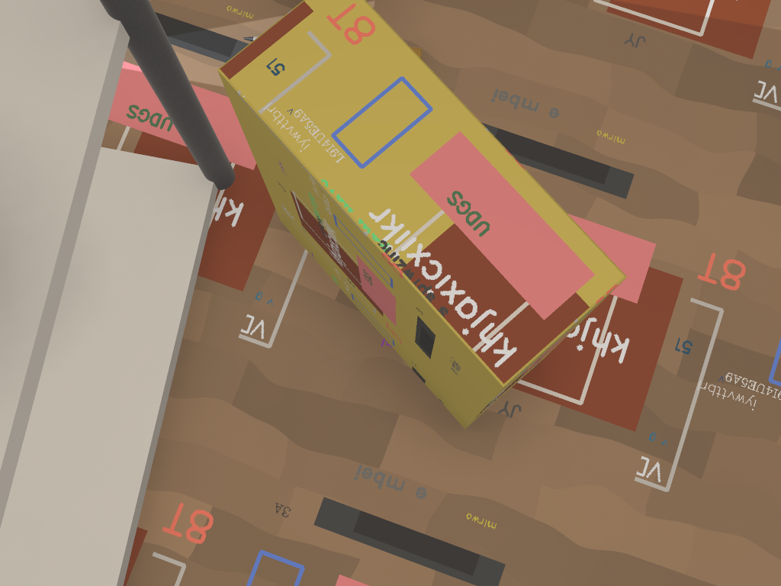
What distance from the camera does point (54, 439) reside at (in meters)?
0.560

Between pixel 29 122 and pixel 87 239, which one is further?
pixel 87 239

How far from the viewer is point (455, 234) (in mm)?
373

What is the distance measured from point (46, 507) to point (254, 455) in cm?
11.2

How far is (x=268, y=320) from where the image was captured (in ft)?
1.922

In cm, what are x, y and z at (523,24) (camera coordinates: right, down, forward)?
(7.9, -16.0, 62.0)

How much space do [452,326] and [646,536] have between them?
256 millimetres

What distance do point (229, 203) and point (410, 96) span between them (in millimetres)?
239

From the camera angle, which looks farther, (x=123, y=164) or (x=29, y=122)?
(x=123, y=164)

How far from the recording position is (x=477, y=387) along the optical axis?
41.8 cm

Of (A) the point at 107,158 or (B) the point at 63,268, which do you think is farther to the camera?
(A) the point at 107,158

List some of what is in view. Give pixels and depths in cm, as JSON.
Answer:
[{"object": "box", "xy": [412, 203], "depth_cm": 37.5}]

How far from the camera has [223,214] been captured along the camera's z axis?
59.8cm

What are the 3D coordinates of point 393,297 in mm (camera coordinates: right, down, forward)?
(1, 2, 432)

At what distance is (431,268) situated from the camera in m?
0.371

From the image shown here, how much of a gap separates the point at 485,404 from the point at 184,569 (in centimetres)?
22.2

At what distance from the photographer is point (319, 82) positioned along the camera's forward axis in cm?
38.5

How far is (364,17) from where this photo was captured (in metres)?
0.390
